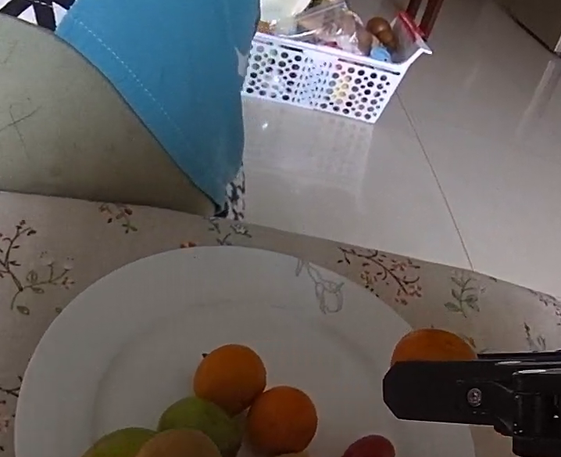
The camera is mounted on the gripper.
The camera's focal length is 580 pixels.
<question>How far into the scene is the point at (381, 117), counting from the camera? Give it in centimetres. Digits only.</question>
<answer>135.1</answer>
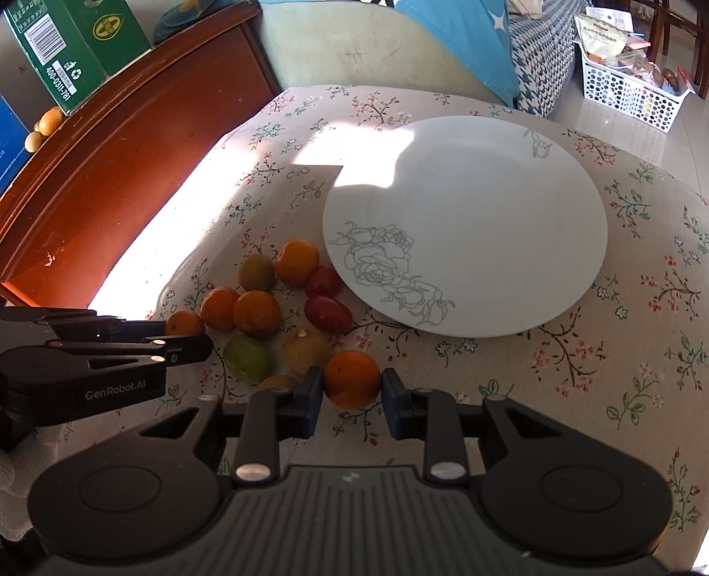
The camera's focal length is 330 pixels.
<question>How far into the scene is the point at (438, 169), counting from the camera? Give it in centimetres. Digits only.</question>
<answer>24.2</answer>
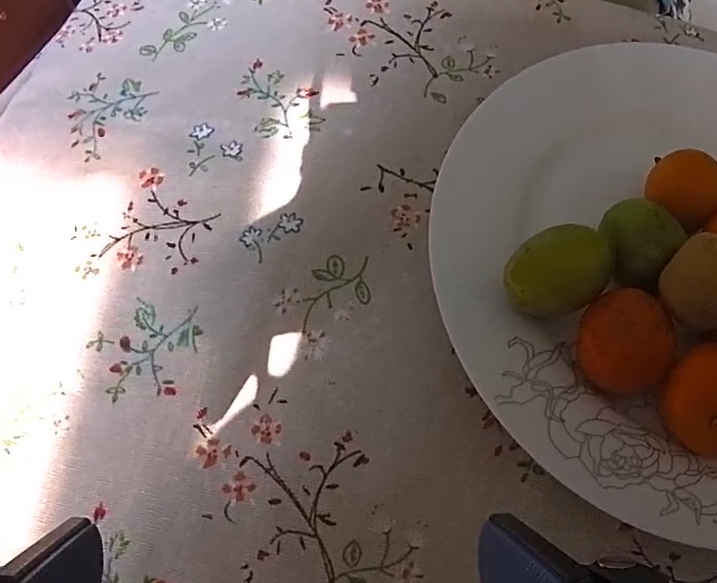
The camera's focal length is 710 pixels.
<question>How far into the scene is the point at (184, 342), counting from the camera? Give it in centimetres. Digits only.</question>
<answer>24.2</answer>
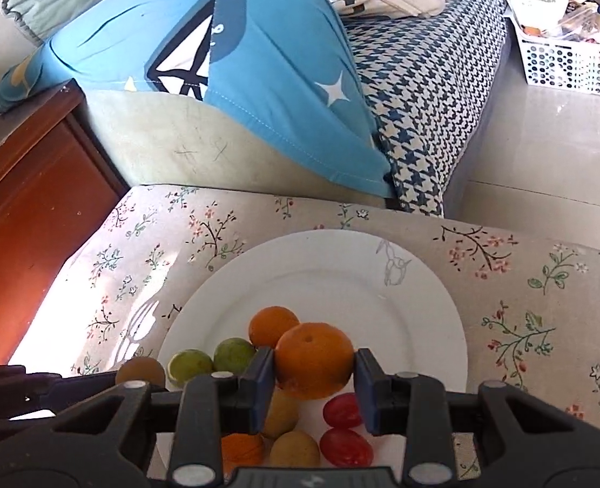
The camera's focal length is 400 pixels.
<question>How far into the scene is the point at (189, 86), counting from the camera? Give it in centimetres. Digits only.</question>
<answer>29.3</answer>
